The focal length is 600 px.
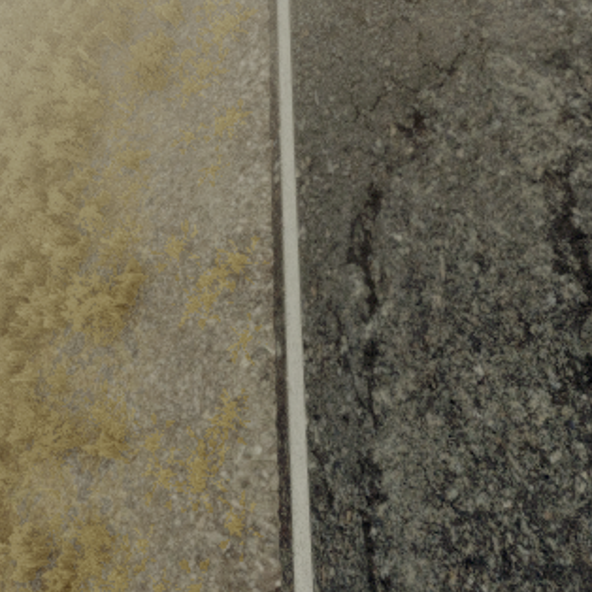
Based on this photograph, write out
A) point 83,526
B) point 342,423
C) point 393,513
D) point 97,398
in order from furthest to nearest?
point 97,398 → point 83,526 → point 342,423 → point 393,513

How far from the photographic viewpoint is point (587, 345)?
507 centimetres

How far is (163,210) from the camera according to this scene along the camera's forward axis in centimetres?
747

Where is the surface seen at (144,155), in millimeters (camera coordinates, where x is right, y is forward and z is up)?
(-2062, 7765, 1905)

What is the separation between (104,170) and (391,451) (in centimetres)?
534

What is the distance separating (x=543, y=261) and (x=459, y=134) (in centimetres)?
145

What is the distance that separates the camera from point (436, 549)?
5109mm

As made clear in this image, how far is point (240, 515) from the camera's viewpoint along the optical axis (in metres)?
5.88

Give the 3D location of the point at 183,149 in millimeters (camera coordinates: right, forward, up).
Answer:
(-1482, 7600, 1924)

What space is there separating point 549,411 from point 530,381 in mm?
239

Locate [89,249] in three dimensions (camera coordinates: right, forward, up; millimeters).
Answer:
(-2801, 7785, 624)

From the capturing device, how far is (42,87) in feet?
31.1

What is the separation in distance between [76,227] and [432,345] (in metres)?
5.07

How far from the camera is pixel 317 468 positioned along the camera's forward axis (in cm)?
566

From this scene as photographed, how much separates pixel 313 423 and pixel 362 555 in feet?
3.53

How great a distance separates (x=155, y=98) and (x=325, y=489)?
18.4 feet

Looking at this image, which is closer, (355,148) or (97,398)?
(355,148)

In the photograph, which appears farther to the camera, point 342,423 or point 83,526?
point 83,526

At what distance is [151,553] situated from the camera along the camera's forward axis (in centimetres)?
620

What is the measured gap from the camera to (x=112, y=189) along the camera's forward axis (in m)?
7.96

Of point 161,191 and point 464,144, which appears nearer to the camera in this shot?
point 464,144

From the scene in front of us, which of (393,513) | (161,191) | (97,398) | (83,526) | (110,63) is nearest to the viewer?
(393,513)

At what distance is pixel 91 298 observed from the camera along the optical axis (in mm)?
6521
